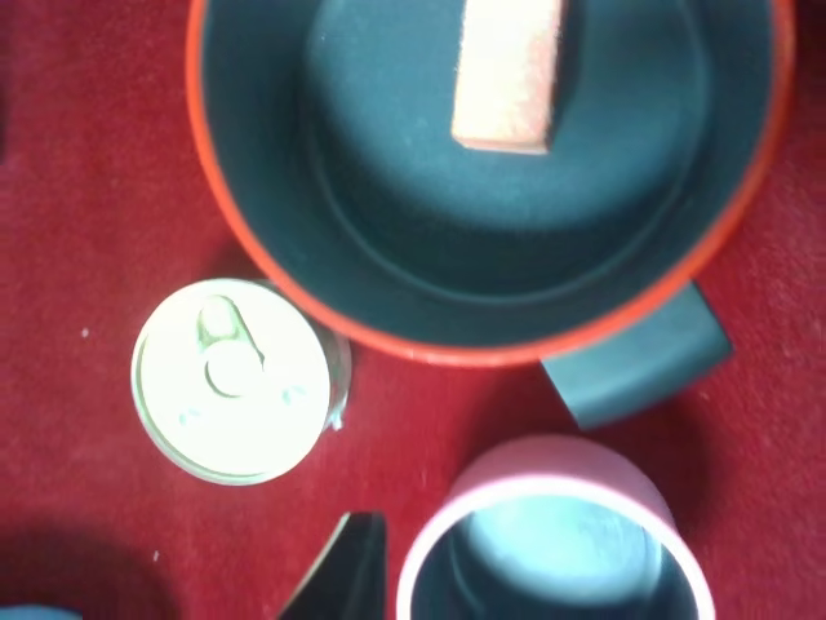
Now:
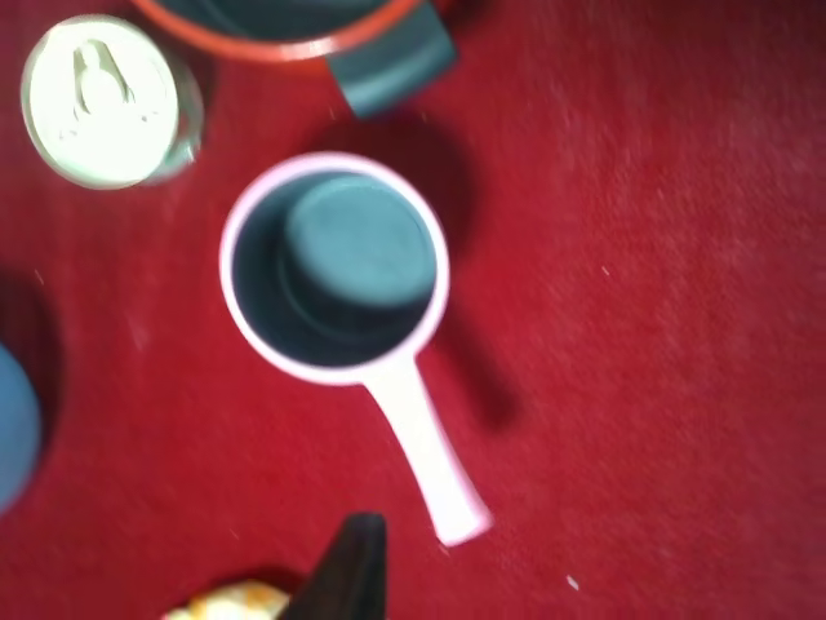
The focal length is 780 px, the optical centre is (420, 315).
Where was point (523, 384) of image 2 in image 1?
out of view
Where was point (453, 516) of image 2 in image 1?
out of view
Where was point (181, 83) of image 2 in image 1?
[331, 350]
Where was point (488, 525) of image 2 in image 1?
out of view
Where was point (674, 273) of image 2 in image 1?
out of view
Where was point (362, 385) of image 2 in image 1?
out of view
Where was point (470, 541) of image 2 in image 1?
out of view
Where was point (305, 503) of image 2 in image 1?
out of view
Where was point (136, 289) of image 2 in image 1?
[270, 572]
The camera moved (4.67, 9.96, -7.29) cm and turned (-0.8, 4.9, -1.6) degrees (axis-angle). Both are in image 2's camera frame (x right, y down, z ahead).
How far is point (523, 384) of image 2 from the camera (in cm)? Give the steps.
Match in image 1: out of view, so can't triangulate
Depth ~ 33.8 cm
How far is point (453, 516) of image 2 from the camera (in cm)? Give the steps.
Match in image 1: out of view, so can't triangulate
Depth ~ 28.3 cm
